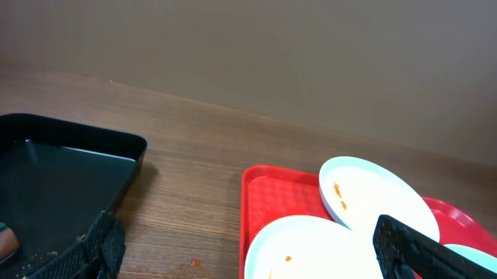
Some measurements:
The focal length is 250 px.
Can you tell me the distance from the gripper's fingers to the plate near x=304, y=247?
Around 241 mm.
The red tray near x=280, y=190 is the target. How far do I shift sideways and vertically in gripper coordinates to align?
Right by 49 mm / down by 169 mm.
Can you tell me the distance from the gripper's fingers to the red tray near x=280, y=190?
Around 302 mm.
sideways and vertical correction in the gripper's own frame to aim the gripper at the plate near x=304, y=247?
Right by 69 mm / down by 180 mm.
